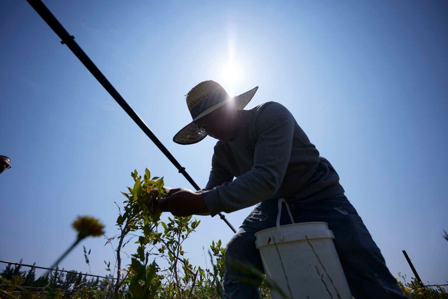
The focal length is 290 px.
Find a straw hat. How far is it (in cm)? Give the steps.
Location: (205, 106)
Opposite edges: (172, 139), (257, 87)
Apparent size = sqrt((257 - 172)**2 + (139 - 87)**2) = 100 px
Real size ~ 42.3 cm
Distance = focal length * real size / apparent size = 290 * 42.3 / 100 = 122.7 cm
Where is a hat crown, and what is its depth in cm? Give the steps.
Location: (205, 97)
Opposite edges: (187, 106), (222, 87)
Apparent size = sqrt((222 - 187)**2 + (106 - 87)**2) = 40 px
Real size ~ 16.4 cm
Distance = focal length * real size / apparent size = 290 * 16.4 / 40 = 118.9 cm
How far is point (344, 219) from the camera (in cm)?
93.2
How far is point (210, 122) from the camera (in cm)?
115.2
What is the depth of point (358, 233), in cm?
88.9
